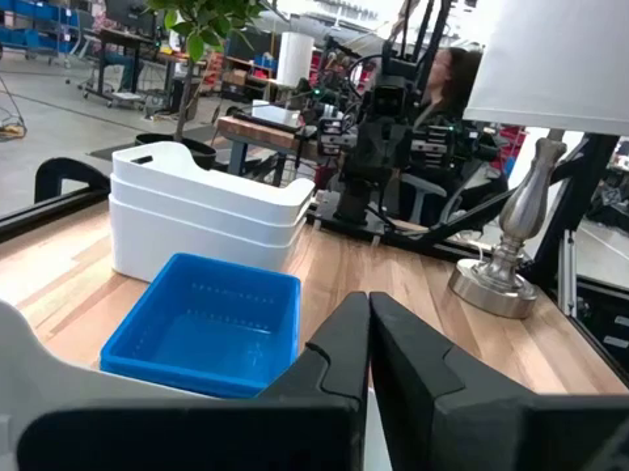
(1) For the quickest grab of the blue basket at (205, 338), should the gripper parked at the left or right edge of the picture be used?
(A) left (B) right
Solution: A
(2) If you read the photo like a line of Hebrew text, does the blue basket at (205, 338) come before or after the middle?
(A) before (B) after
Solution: B
